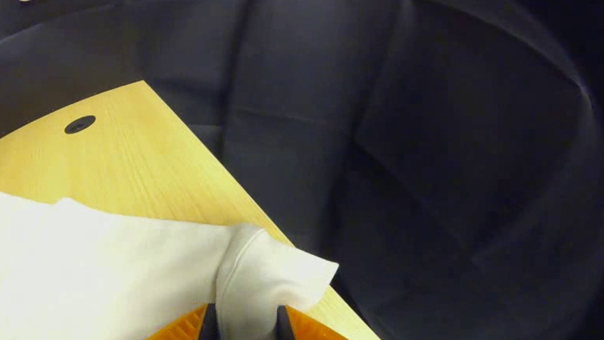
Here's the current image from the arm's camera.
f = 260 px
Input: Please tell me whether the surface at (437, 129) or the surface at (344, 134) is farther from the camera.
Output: The surface at (344, 134) lies farther out.
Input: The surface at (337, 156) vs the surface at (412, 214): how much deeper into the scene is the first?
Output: It's 7.0 centimetres deeper.
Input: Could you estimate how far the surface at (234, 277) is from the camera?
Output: I'd estimate 13.0 centimetres.
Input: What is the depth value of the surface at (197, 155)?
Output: Somewhere near 24.8 centimetres.
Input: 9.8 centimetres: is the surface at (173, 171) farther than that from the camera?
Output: yes
